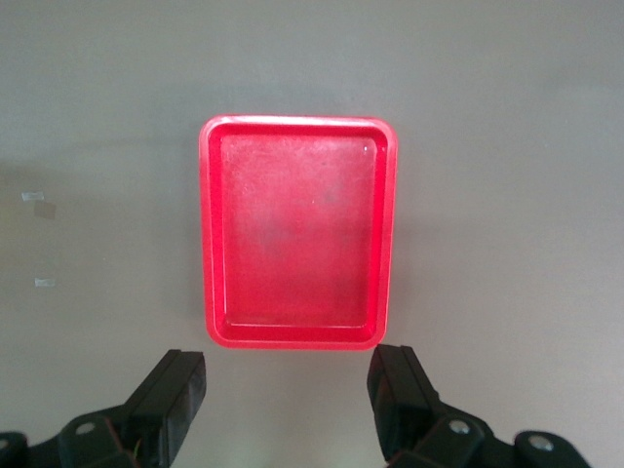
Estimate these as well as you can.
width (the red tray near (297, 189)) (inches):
10.3
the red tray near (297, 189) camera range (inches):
21.2
